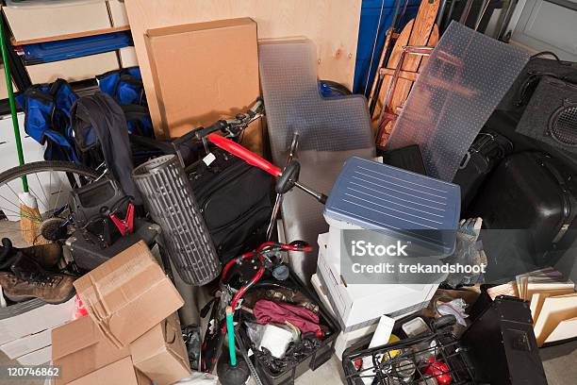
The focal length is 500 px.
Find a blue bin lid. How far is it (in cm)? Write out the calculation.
Location: (397, 203)
Opposite edges: (334, 184), (458, 222)
Size in pixels = √((458 - 334)² + (222 - 184)²) = 130 px
True size ≈ 42.5 cm
Distance = focal length × true size / size in pixels = 500 × 42.5 / 130 = 163.5 cm
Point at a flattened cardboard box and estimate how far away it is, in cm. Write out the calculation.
Location: (205, 74)
Opposite edges: (180, 25), (256, 151)
Size in pixels = √((256 - 180)² + (151 - 25)²) = 147 px
True size ≈ 67.5 cm
Distance = focal length × true size / size in pixels = 500 × 67.5 / 147 = 229.6 cm
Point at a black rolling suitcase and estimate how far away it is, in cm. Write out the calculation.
Location: (232, 202)
Opposite edges: (216, 150), (247, 250)
Size in pixels = √((247 - 216)² + (250 - 150)²) = 105 px
True size ≈ 45.2 cm
Distance = focal length × true size / size in pixels = 500 × 45.2 / 105 = 215.2 cm
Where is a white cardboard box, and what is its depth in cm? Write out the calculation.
Location: (366, 295)
Opposite edges: (320, 279), (425, 306)
Size in pixels = √((425 - 320)² + (306 - 279)²) = 108 px
True size ≈ 41.1 cm
Distance = focal length × true size / size in pixels = 500 × 41.1 / 108 = 190.3 cm
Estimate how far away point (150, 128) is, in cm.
246.3
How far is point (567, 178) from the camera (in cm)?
205.3
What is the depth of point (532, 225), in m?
2.066
